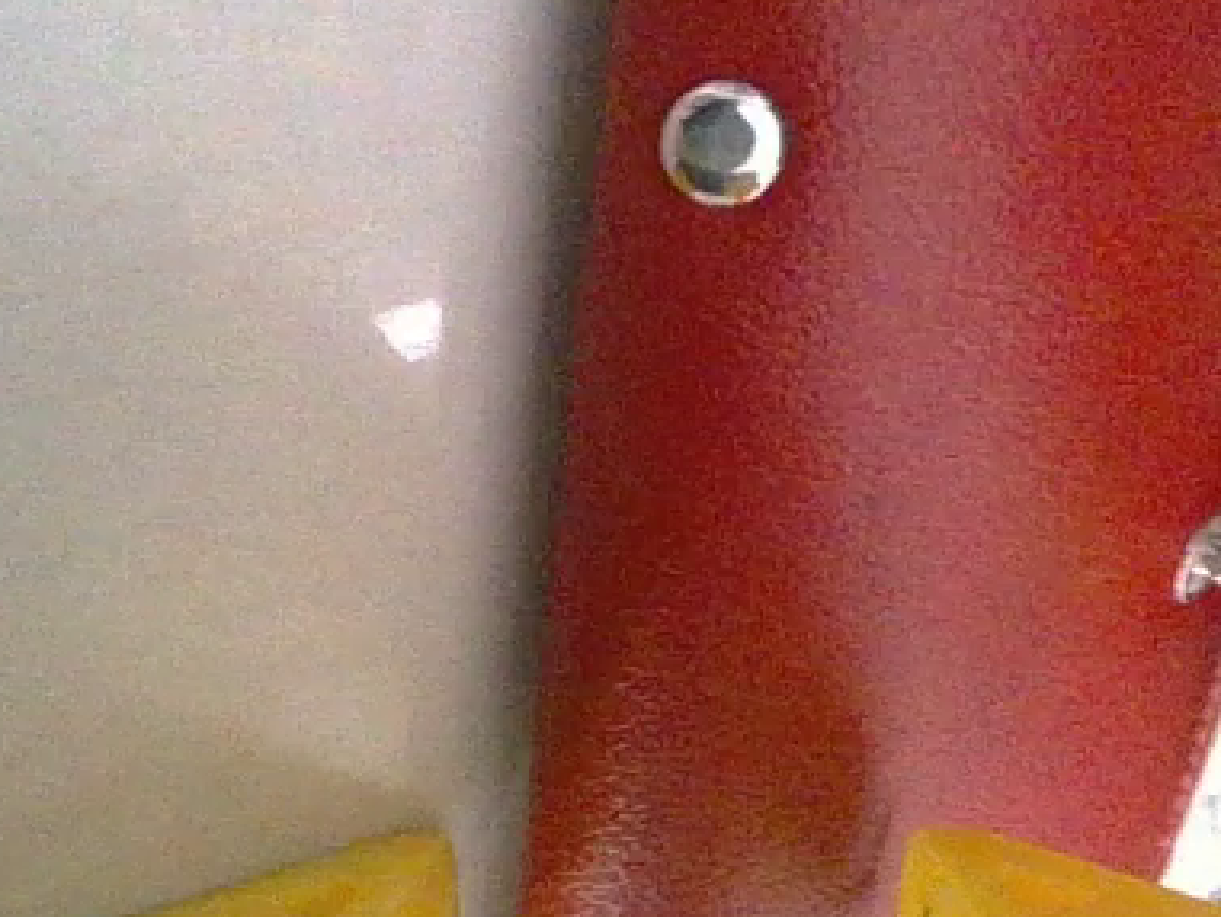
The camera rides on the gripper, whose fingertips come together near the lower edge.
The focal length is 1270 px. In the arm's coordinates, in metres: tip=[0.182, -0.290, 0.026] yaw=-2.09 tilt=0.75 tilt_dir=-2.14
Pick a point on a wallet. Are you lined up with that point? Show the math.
Wallet: pixel (1004, 152)
Going straight down, the gripper lands at: (667, 893)
Gap right in the picture: about 0.018 m
Gap up in the picture: about 0.054 m
Picture right, in the arm's axes = (cos(yaw), sin(yaw)) = (cos(-2.09), sin(-2.09)) = (-0.496, -0.868)
Picture up, in the arm's axes = (-sin(yaw), cos(yaw)) = (0.868, -0.496)
Move = gap right * picture right + gap up * picture up = 0.018 * (-0.496, -0.868) + 0.054 * (0.868, -0.496) = (0.038, -0.042) m
Target = tip + move = (0.182, -0.290) + (0.038, -0.042) = (0.220, -0.332) m
Length of the move = sqrt(0.038^2 + (-0.042)^2) = 0.057 m
Lined up (within 0.02 m)? 0.057 >= 0.02, so no
